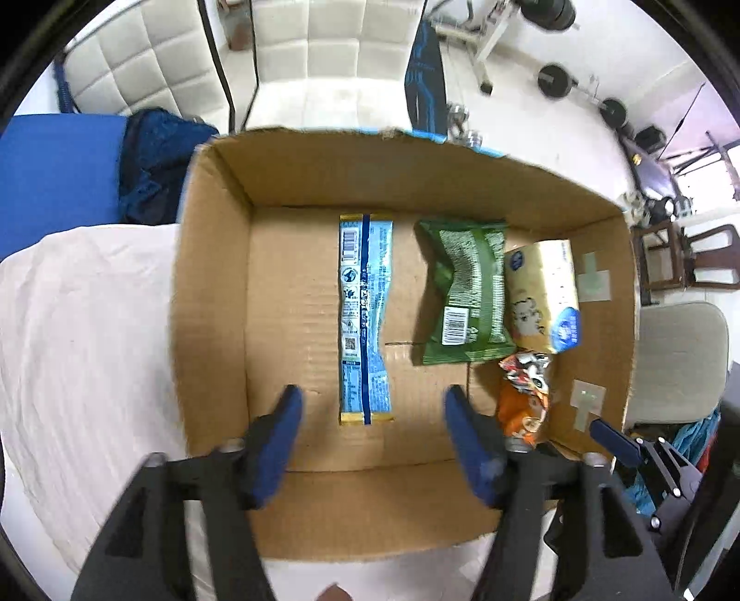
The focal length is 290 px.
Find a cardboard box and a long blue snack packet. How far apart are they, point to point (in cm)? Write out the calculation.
Cardboard box: at (255, 303), depth ≈ 22.8 cm
Long blue snack packet: at (363, 234), depth ≈ 23.1 cm
Gap across the image ≈ 10.8 cm
Depth gap = 23.1 - 22.8 = 0.3 cm
Straight-line distance = √(gap across the image² + depth gap²) = √(10.8² + 0.3²) = 10.8 cm
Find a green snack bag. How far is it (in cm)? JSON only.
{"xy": [468, 249], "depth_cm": 21.8}
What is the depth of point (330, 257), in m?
0.238
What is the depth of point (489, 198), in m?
0.206
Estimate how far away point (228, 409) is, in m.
0.180
